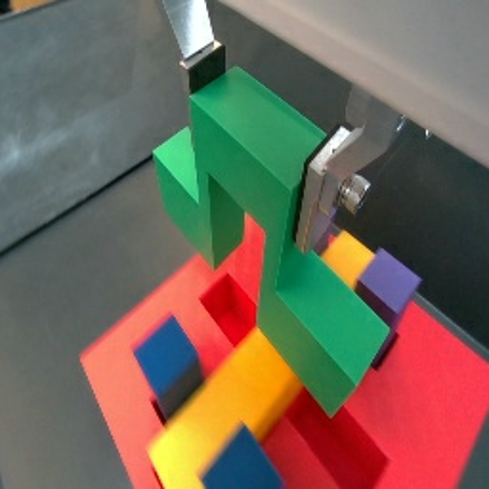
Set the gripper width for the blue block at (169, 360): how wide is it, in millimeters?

Roughly 30 millimeters.

